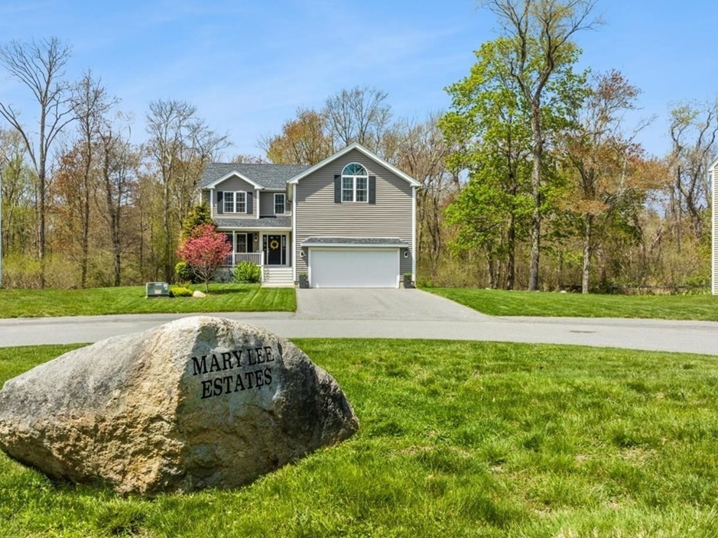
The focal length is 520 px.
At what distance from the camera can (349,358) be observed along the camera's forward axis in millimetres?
7990

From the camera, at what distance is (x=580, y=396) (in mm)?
5441

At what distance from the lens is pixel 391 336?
11704 mm

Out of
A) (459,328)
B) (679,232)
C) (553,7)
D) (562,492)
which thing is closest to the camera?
(562,492)

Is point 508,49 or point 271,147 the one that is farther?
point 271,147

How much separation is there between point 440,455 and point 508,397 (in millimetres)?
1879

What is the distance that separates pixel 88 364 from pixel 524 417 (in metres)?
3.71

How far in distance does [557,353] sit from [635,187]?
24.7 meters

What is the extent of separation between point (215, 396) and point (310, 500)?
924 millimetres

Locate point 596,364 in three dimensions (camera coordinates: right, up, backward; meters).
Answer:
(3.47, -1.41, -7.56)

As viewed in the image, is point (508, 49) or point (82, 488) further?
point (508, 49)

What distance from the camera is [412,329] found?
1342cm

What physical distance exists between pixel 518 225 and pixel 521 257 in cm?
430

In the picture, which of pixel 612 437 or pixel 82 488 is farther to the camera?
pixel 612 437

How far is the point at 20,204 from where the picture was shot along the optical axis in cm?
3884

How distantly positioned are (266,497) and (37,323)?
597 inches

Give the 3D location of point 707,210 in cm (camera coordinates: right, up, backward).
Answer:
(2379, 398, -3540)

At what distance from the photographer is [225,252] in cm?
2371

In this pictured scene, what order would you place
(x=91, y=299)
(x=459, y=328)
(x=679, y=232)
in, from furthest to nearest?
1. (x=679, y=232)
2. (x=91, y=299)
3. (x=459, y=328)

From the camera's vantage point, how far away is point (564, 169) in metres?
32.7

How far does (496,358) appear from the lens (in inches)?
317

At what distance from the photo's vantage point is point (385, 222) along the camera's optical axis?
28.7 metres

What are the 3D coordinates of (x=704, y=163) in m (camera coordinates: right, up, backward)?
(25.76, 7.83, -38.71)
